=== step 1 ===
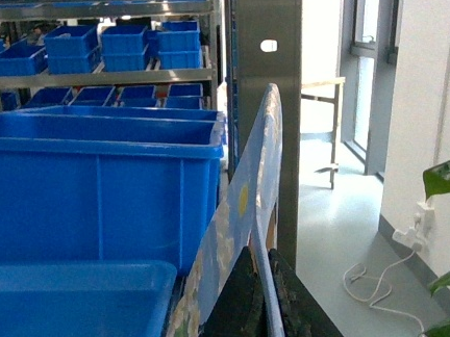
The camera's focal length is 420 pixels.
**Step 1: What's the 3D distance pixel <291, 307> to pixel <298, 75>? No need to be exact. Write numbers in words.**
Two hundred sixty-eight millimetres

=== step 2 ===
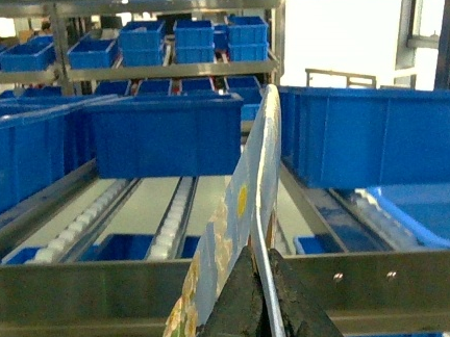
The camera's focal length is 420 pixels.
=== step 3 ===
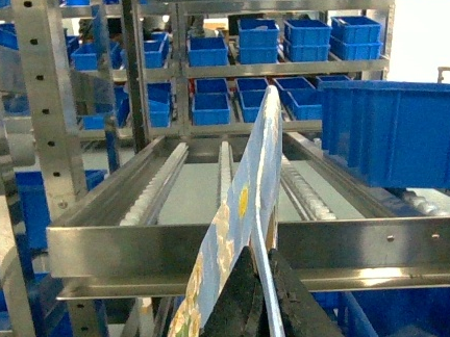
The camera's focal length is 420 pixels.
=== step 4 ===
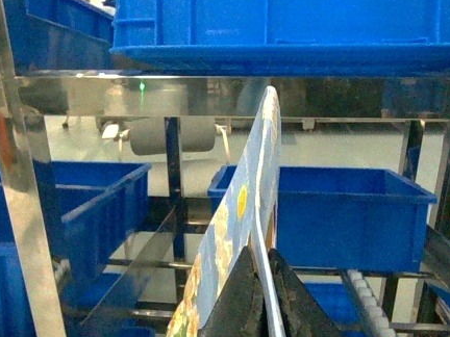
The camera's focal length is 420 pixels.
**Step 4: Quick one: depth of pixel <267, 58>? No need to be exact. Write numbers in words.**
Three hundred fifty-nine millimetres

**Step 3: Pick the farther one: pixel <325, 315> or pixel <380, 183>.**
Pixel <380, 183>

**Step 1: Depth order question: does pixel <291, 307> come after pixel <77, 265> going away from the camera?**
Nope

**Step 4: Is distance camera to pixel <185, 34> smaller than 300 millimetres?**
Nope

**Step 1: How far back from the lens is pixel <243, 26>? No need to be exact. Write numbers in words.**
Three hundred ten millimetres

